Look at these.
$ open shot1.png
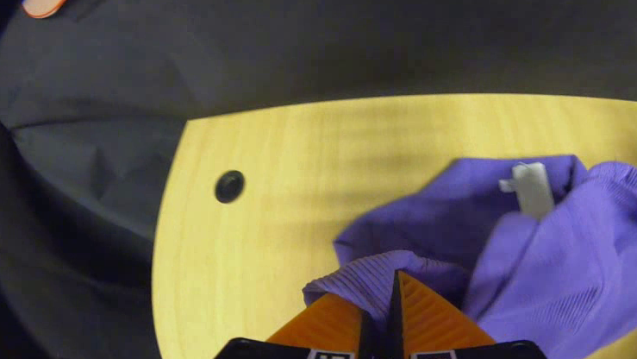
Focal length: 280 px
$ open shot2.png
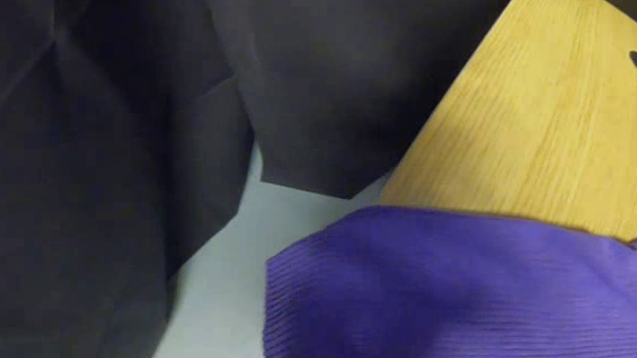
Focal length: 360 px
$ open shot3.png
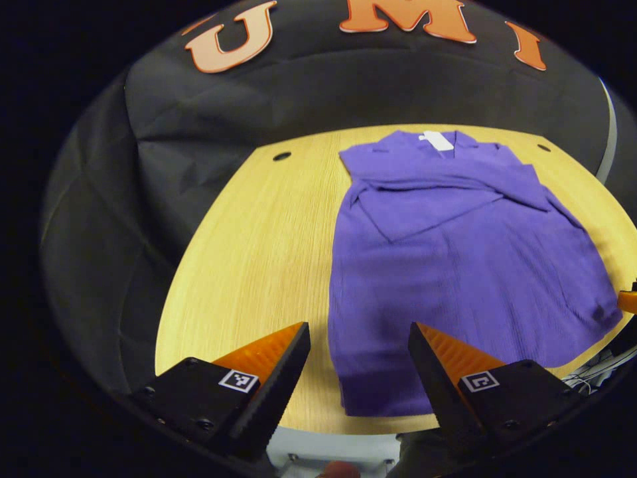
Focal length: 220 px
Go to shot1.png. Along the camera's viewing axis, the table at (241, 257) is 38.0 centimetres out.
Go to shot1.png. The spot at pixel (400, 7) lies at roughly 21.0 centimetres from the camera.
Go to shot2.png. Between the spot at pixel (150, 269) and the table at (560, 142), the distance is 56.9 centimetres.
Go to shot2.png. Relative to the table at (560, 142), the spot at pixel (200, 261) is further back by 57.1 centimetres.
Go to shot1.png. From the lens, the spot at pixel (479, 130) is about 34.8 centimetres away.
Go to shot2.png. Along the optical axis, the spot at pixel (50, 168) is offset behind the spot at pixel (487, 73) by 13.5 centimetres.
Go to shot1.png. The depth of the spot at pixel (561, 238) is 14.1 centimetres.
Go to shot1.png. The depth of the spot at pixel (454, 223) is 30.3 centimetres.
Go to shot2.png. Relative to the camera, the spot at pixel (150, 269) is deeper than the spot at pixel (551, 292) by 39.4 centimetres.
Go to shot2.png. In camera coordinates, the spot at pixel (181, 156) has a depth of 55.6 centimetres.
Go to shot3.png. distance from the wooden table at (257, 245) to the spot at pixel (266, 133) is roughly 51.2 centimetres
